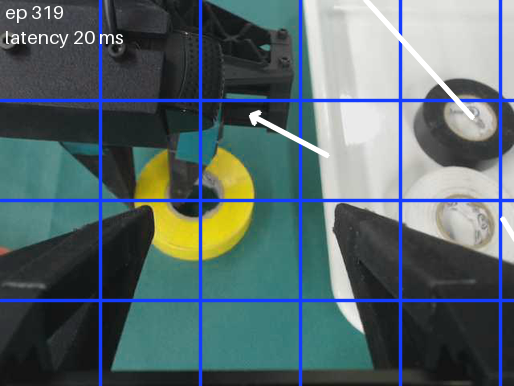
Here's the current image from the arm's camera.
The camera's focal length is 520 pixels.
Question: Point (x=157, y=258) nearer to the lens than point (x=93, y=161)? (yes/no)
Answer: No.

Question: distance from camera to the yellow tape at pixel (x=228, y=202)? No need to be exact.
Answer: 304 mm.

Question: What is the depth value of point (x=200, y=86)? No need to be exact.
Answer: 190 mm.

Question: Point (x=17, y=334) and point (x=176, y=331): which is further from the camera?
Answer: Point (x=176, y=331).

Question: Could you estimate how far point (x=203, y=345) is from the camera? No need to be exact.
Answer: 293 mm.

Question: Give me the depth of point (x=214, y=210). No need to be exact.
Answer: 302 mm.

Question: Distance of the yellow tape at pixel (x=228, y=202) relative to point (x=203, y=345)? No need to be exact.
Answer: 82 mm.

